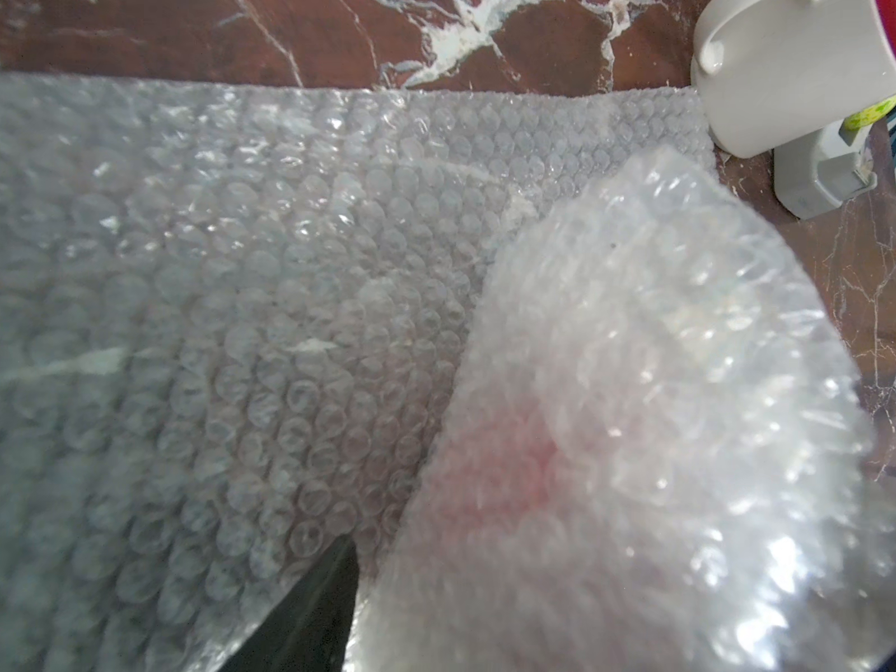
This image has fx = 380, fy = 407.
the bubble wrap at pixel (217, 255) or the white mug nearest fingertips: The bubble wrap
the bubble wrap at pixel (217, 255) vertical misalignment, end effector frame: 58 mm up
